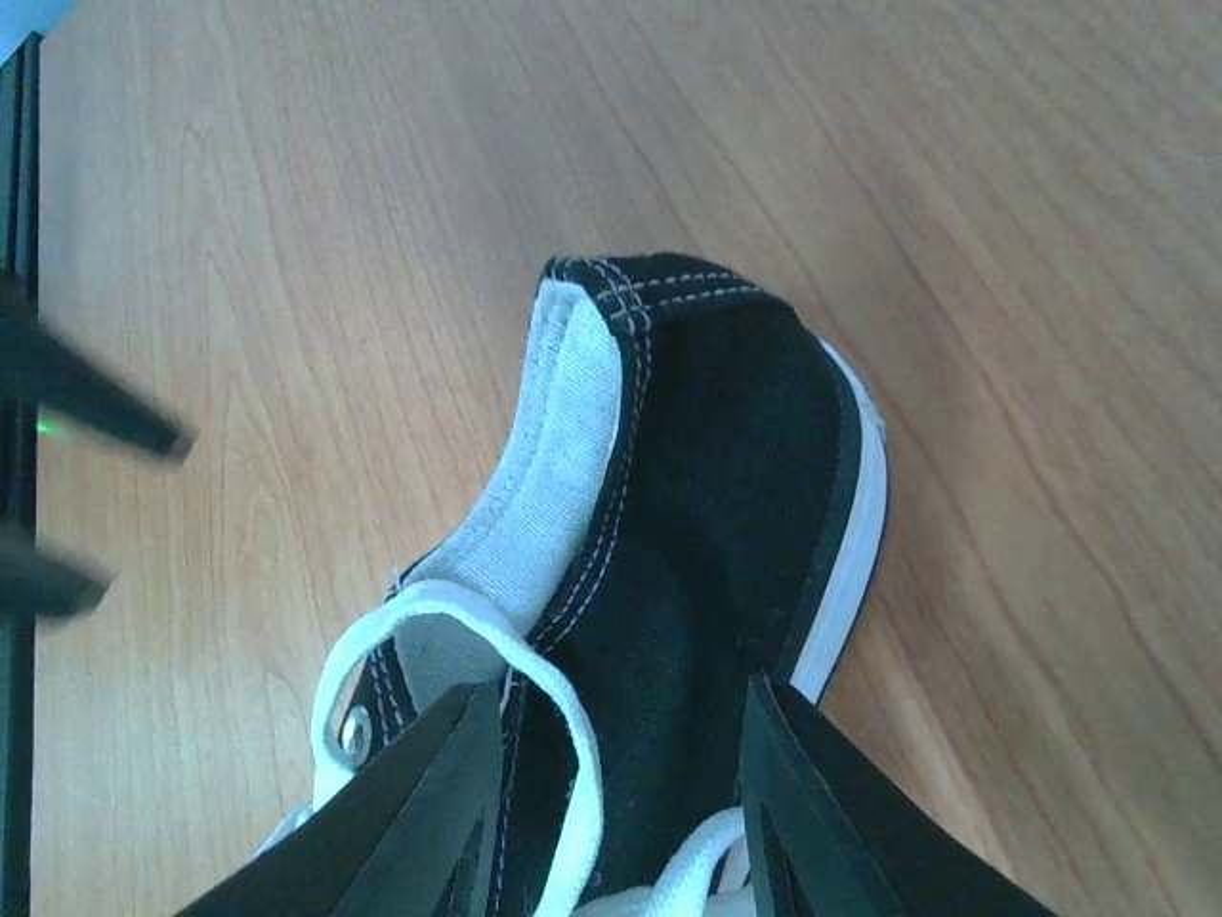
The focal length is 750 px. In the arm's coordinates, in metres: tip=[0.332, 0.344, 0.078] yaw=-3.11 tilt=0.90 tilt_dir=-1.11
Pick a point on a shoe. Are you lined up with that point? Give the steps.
Shoe: pixel (673, 533)
Spot straight below the gripper: (707, 724)
Error right in the picture: about -0.003 m
Error up in the picture: about 0.030 m
Picture right, in the arm's axes = (cos(yaw), sin(yaw)) = (cos(-3.11), sin(-3.11)) = (-1.000, -0.032)
Picture up, in the arm's axes = (-sin(yaw), cos(yaw)) = (0.032, -1.000)
Move = error right * picture right + error up * picture up = -0.003 * (-1.000, -0.032) + 0.030 * (0.032, -1.000) = (0.004, -0.030) m
New position = tip + move = (0.332, 0.344) + (0.004, -0.030) = (0.336, 0.314) m
Length of the move = sqrt(0.004^2 + (-0.030)^2) = 0.030 m
Lined up (within 0.02 m)? 0.030 >= 0.02, so no
